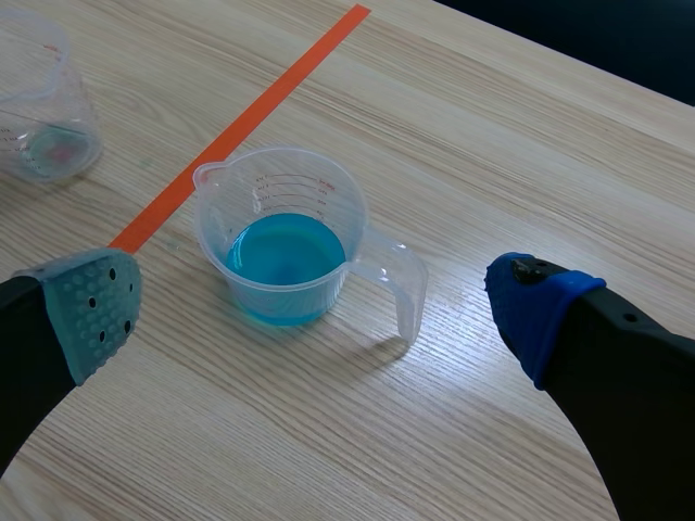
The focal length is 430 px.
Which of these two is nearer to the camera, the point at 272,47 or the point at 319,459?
the point at 319,459

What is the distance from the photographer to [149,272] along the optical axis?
0.962 feet

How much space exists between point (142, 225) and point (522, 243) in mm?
291

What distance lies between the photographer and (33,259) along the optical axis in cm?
29.3

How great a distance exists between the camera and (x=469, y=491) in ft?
0.812

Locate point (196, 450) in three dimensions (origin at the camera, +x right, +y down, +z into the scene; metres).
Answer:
(-0.092, 0.112, 0.244)

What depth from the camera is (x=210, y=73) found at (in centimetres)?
39.9

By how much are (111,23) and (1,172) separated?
0.203 meters

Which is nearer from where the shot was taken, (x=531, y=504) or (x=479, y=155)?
(x=531, y=504)

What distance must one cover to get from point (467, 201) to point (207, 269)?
211mm

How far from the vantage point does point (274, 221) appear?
0.923 ft

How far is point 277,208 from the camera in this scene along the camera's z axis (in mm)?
279

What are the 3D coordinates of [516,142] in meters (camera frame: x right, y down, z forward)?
(0.150, -0.107, 0.391)

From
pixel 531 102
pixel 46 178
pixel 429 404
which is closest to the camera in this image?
pixel 429 404

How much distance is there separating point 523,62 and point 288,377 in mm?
404

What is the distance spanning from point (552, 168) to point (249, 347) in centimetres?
30.1

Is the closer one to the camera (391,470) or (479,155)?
(391,470)

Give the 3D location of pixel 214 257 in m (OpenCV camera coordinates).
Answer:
(-0.066, 0.000, 0.201)

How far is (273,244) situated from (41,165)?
0.595ft

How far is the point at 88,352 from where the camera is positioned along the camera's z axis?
92 mm

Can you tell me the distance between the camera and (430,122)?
15.49 inches

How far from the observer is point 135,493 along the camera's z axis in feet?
0.758

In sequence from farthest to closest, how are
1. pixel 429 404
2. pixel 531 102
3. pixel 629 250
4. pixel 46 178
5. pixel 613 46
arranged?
pixel 613 46 → pixel 531 102 → pixel 629 250 → pixel 46 178 → pixel 429 404
